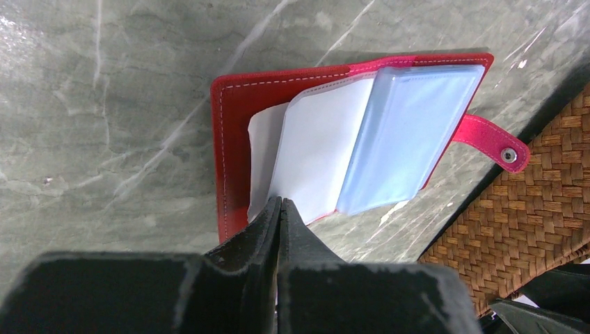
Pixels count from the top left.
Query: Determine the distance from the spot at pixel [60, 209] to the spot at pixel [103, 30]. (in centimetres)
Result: 7.5
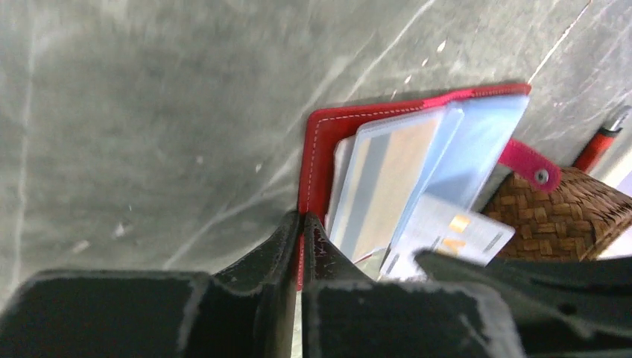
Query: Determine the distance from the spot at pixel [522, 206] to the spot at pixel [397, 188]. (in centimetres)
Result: 17.4
